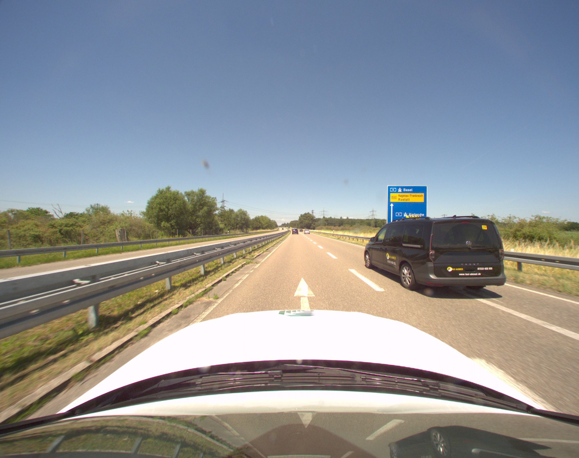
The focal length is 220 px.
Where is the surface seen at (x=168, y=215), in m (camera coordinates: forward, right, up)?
(41.06, -23.74, 2.37)

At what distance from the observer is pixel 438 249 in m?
4.35

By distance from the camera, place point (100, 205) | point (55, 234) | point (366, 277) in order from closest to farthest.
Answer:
point (366, 277) < point (55, 234) < point (100, 205)

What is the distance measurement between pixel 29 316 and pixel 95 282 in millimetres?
1125

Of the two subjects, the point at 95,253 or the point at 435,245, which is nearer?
the point at 435,245

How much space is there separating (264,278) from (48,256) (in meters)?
14.7

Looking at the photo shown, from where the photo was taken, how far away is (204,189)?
52884 millimetres

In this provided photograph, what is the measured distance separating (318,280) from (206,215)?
1911 inches

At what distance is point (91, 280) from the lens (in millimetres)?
3522

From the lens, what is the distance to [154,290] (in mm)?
5193

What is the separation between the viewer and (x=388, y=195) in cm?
1834

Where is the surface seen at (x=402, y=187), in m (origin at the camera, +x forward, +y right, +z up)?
(18.23, 9.20, 3.33)

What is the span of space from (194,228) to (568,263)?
5665 cm

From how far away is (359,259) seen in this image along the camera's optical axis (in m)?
10.6

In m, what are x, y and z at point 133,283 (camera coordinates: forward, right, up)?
(3.89, -2.88, -1.00)

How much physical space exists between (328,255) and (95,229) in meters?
36.5

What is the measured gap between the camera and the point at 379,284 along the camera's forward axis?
5802 mm

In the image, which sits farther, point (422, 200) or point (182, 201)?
point (182, 201)

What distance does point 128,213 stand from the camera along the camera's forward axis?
33.6m

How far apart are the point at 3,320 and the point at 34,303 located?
9.5 inches

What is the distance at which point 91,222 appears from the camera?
32.6m

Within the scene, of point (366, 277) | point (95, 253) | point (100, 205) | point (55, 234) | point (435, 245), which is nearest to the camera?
point (435, 245)

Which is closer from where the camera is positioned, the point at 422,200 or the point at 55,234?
the point at 422,200
